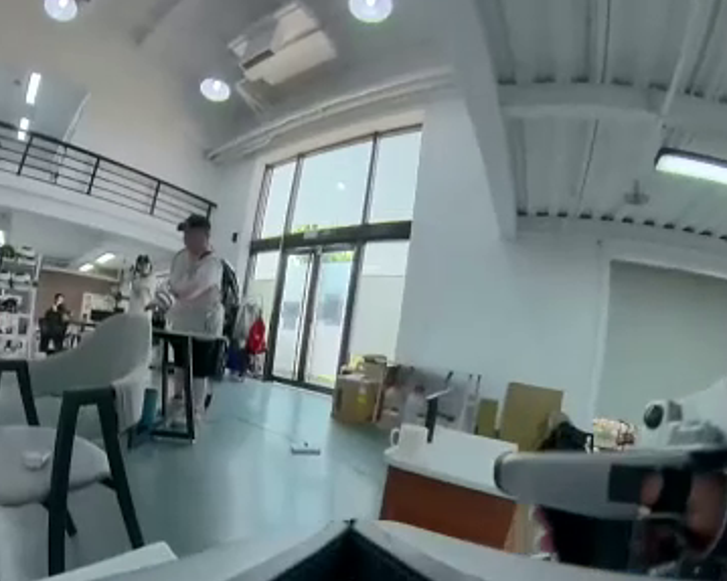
Is point [588, 156] nearer to the camera than point [517, 333], or the other way round?
point [588, 156]
Less than 7.6 metres between the lens and point [460, 365]? Reply YES or NO.
YES.
Let me know how far beyond point [438, 523] point [229, 355] sits along the viewing direction. In metres, please. Leave out the unit.
4.30
